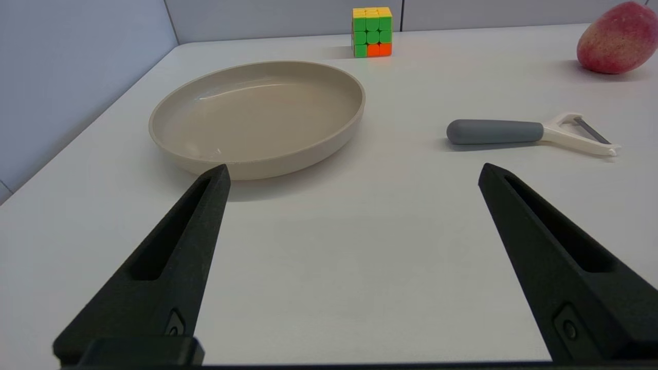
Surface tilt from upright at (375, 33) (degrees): 1
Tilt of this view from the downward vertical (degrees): 49
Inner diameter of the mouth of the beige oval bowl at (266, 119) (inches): 8
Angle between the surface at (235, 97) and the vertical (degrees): 77
